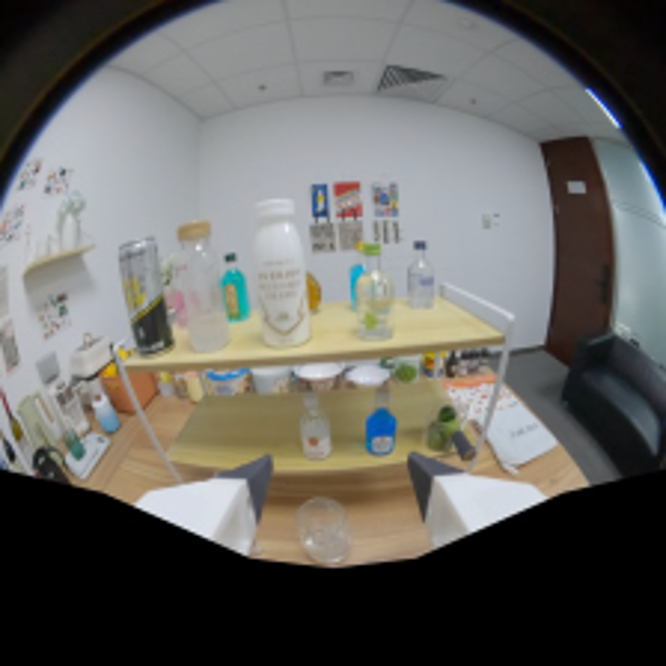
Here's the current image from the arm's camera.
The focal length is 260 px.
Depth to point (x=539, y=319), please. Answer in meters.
Its depth is about 2.231 meters.
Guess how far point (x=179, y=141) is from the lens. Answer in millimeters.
I'd estimate 1253 millimeters.
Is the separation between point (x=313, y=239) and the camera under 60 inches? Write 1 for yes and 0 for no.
0
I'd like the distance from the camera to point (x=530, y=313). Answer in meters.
About 2.204 meters from the camera.
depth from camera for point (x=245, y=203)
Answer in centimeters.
I'd say 179.9 centimeters.
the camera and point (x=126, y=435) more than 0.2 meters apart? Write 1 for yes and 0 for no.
1
